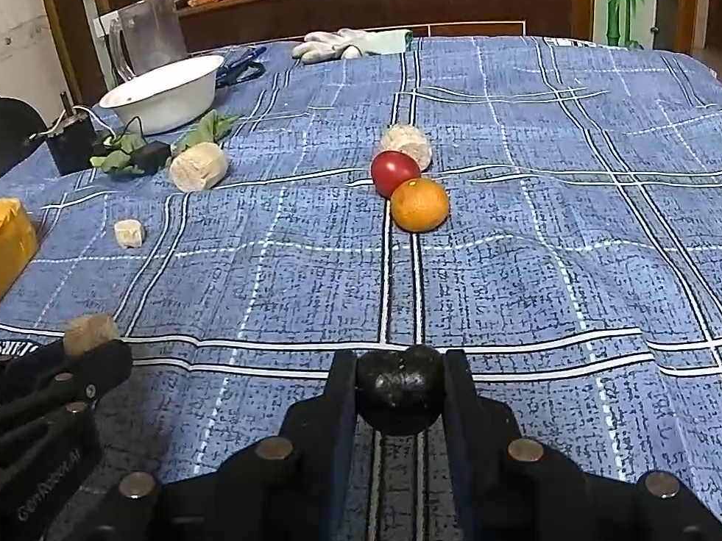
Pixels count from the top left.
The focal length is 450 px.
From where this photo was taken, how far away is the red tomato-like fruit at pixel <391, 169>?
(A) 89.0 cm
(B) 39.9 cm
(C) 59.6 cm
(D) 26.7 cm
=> (D)
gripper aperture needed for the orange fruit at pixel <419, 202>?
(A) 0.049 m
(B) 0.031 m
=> (B)
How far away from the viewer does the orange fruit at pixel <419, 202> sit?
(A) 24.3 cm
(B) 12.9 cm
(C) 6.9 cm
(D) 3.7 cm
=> (A)
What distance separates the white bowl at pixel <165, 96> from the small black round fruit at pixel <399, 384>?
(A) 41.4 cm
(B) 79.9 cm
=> (A)
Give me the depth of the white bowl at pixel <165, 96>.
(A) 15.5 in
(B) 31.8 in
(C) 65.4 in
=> (A)
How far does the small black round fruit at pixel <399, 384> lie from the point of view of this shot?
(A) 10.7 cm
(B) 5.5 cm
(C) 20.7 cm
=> (A)
